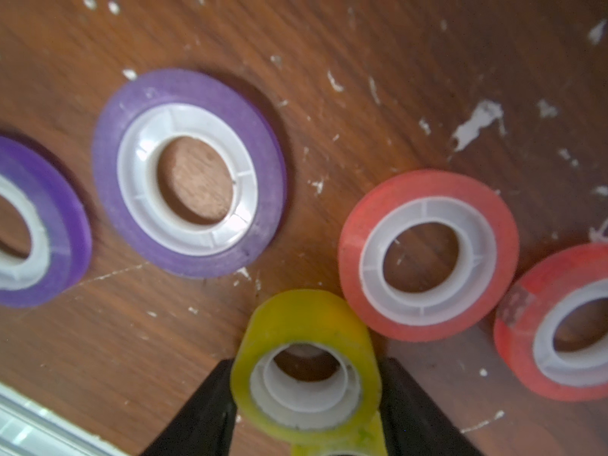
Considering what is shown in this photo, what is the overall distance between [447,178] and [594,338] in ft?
0.280

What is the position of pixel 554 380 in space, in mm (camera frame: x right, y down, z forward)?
(89, 51, 94)

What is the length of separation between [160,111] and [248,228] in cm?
3.9

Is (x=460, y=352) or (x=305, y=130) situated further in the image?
(x=460, y=352)

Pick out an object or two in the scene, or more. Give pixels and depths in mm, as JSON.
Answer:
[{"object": "yellow roll", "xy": [299, 315], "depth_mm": 80}]

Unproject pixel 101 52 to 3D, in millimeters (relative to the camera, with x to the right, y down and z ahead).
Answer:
(-58, -47, 72)

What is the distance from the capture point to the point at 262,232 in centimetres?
8.1

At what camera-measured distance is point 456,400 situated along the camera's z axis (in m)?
0.107

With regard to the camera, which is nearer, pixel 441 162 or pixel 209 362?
pixel 441 162

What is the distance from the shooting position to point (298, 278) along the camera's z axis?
0.091m

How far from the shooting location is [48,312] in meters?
0.096

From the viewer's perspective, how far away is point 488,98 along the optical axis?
0.075 metres

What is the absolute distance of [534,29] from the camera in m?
0.071

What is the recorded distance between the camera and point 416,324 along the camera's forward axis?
0.286 feet

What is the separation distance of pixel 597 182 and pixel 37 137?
6.94 inches

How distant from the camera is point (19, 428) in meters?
0.116

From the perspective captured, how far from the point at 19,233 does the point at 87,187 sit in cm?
3.2
